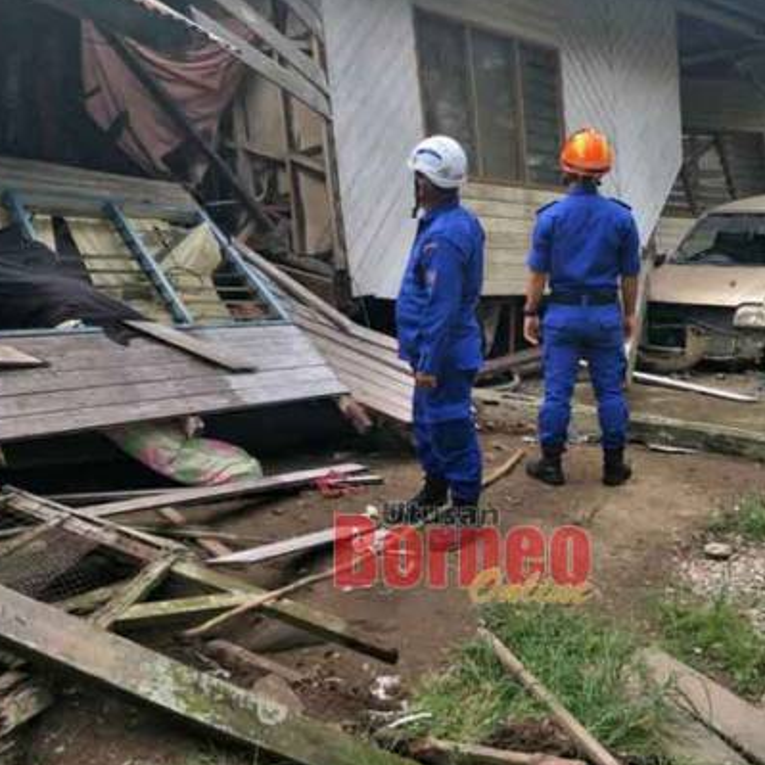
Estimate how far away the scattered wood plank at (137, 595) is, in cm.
294.3
